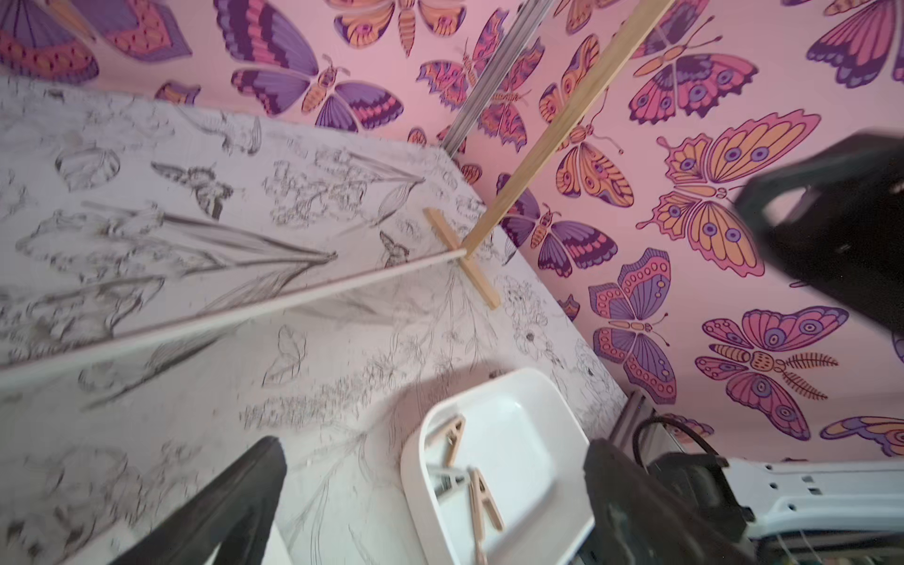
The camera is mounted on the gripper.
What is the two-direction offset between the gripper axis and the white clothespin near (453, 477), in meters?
right by 0.017 and down by 0.248
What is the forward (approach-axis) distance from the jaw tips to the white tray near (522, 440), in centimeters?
23.1
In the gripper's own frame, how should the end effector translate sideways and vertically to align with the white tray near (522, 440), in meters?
right by 0.117 and down by 0.297
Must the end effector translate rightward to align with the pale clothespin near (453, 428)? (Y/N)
Y
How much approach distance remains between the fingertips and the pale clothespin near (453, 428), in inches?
7.7
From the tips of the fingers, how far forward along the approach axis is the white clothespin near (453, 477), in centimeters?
15.2
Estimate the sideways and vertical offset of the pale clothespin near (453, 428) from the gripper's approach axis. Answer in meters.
right by 0.019 and down by 0.230
